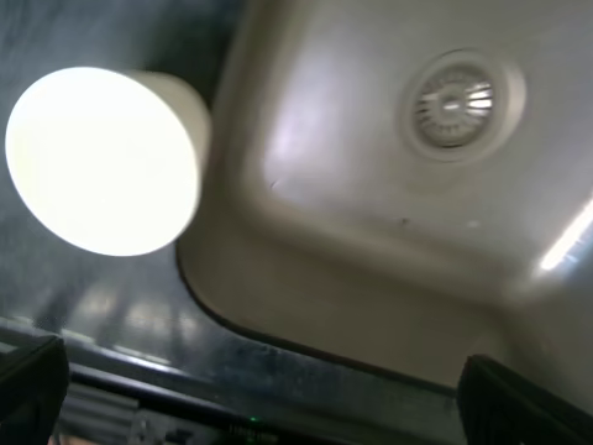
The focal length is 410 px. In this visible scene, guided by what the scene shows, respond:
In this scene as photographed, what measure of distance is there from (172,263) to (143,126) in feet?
0.444

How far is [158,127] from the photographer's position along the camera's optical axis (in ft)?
0.482

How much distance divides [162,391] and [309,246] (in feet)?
0.533

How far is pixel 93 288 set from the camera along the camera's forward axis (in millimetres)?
267

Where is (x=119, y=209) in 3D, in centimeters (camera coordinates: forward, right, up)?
(16.1, -7.3, 0.5)

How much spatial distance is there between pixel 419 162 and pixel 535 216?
89 millimetres

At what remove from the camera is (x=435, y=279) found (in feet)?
0.944

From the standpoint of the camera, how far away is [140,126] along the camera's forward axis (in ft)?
0.480

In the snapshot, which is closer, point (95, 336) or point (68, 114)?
point (68, 114)

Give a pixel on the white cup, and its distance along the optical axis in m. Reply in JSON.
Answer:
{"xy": [103, 161], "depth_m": 0.151}

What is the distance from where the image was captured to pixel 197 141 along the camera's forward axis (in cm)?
16.2

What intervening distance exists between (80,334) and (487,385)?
0.909ft

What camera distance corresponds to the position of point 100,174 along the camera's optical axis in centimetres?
15.4

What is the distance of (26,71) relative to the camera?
0.218m

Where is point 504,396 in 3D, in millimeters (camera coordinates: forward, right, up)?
(84, 42, -35)

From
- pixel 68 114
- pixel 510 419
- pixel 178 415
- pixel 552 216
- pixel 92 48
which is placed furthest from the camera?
pixel 178 415

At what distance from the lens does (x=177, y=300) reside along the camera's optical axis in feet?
0.901

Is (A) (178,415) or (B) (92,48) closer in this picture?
(B) (92,48)
